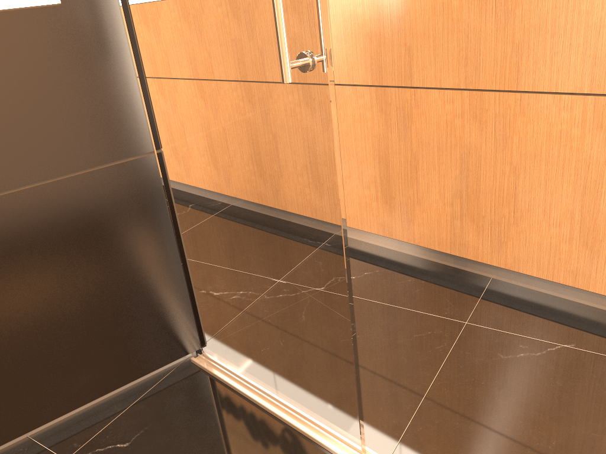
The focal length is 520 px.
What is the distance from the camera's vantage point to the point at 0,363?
179cm

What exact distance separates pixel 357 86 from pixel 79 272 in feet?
5.30

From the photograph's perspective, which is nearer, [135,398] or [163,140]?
[163,140]

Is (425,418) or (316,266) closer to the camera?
(316,266)

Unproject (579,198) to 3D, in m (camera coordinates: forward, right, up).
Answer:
(2.12, 1.12, 0.11)

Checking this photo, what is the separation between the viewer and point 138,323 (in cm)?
206

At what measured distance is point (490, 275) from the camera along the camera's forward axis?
8.59 ft

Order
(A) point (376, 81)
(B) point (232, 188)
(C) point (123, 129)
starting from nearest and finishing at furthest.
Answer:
(B) point (232, 188), (C) point (123, 129), (A) point (376, 81)

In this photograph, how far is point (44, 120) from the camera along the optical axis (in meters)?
1.66

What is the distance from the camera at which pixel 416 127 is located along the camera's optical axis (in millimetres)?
2524

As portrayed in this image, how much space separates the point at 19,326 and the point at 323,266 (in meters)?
1.10

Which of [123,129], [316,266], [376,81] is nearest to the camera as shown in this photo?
[316,266]

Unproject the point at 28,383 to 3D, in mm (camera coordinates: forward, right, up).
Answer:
(1866, -975, -559)

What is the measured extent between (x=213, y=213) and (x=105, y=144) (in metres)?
0.44

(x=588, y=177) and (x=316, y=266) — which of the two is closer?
(x=316, y=266)

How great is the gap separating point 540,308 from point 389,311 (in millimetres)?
664

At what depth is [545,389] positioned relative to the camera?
1.89m

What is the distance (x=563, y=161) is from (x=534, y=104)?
26 cm

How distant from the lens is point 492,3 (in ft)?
6.80

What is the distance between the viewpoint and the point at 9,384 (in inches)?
71.9

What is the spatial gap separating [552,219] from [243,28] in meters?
1.58

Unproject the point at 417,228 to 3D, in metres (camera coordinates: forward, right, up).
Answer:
(2.75, 0.60, -0.01)

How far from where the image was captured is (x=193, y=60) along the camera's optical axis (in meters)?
1.54
